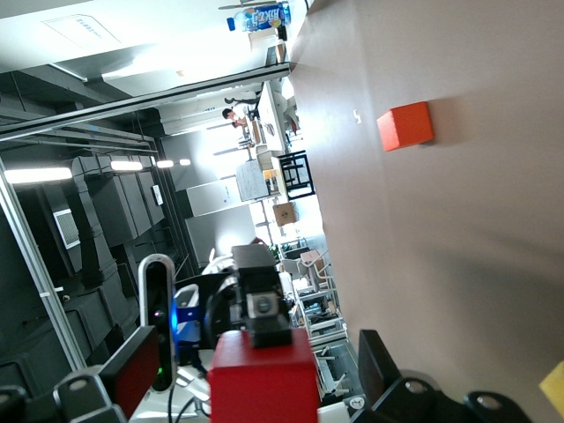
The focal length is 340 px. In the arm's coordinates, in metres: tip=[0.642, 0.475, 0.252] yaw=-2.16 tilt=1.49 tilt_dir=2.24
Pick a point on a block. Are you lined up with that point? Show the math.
Block: pixel (262, 383)
Where the gripper would land if lowered straight down: (261, 337)
Gap right in the picture ≈ 0.018 m
Gap up in the picture ≈ 0.011 m, after correcting for the viewing angle (in raw pixels, the point is below the landing spot)
Picture right, in the arm's axes = (cos(yaw), sin(yaw)) = (cos(-2.16), sin(-2.16)) = (-0.556, -0.831)
Picture up, in the arm's axes = (-sin(yaw), cos(yaw)) = (0.831, -0.556)
Move = gap right × picture right + gap up × picture up = 0.018 × (-0.556, -0.831) + 0.011 × (0.831, -0.556) = (-0.001, -0.021) m
New position = tip + move = (0.642, 0.475) + (-0.001, -0.021) = (0.641, 0.454) m
Distance to move = √((-0.001)² + (-0.021)²) = 0.021 m
Lined up (within 0.02 m)? 0.021 ≥ 0.02, so no
